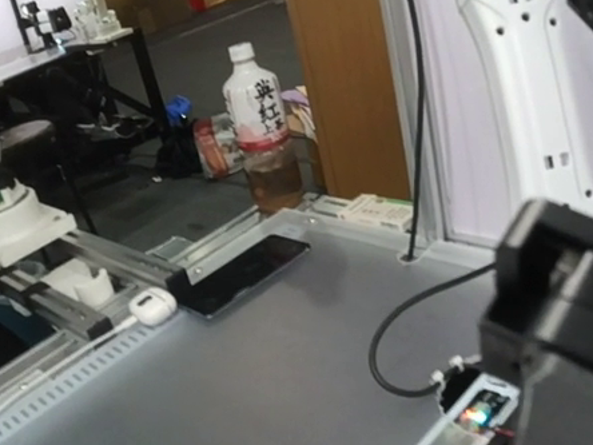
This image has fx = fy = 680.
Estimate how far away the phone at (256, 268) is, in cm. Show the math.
True size ≈ 17.0 cm
Edge pixels: (182, 306), (307, 243)
Size in pixels = √((307 - 182)² + (306 - 243)²) = 140 px
Distance = focal length · true size / size in pixels = 680 · 17.0 / 140 = 82.6 cm
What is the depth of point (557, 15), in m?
0.39
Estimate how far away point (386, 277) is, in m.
0.73
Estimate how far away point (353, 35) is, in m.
1.44
